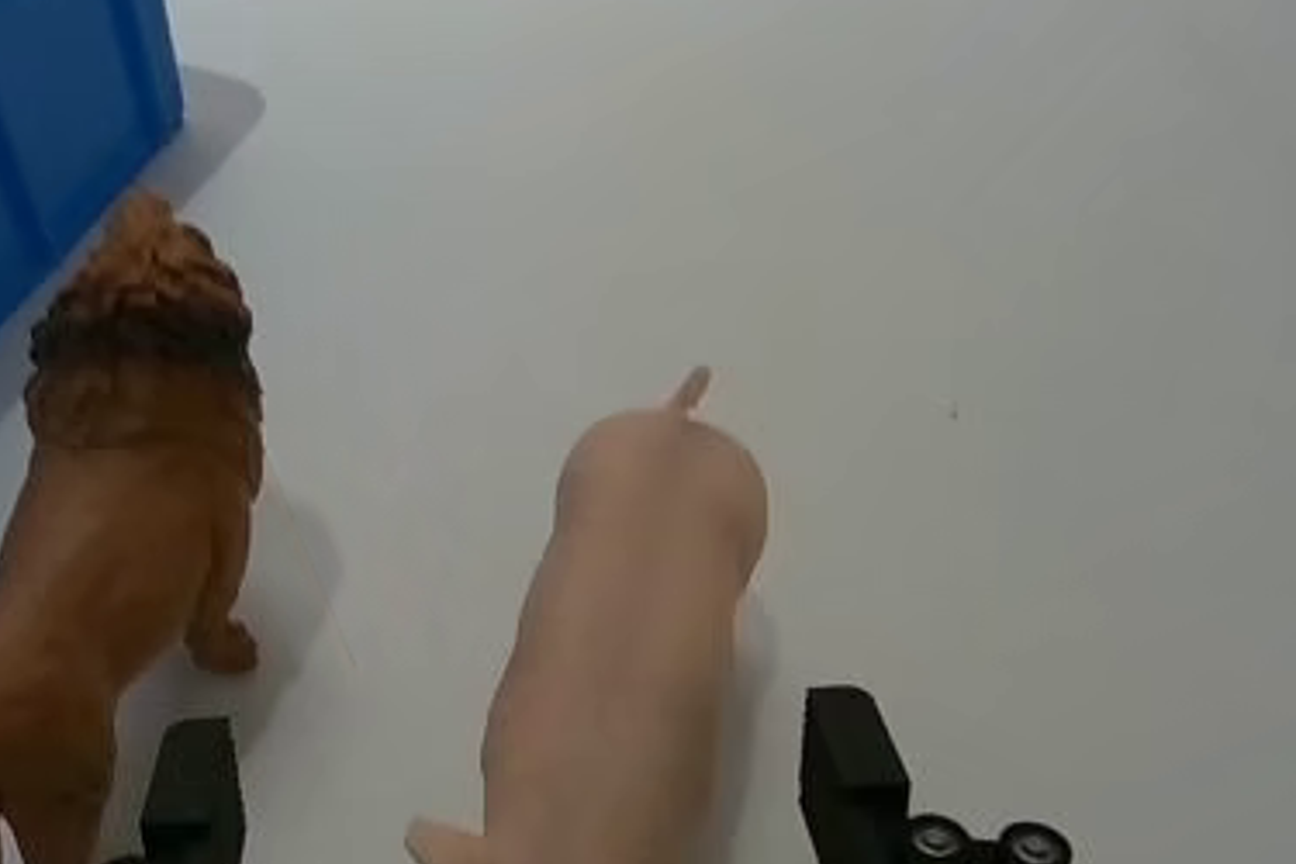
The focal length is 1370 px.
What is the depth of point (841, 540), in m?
0.233
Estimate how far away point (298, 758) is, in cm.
20.9
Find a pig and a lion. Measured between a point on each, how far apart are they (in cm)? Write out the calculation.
Pig: at (623, 641), depth ≈ 17.2 cm
Lion: at (126, 551), depth ≈ 17.6 cm
Difference in the image plane ≈ 6.5 cm
Depth difference = 17.6 − 17.2 = 0.4 cm
Straight-line distance = √(difference in the image plane² + depth difference²) = √(6.5² + 0.4²) = 6.5 cm
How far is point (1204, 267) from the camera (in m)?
0.277
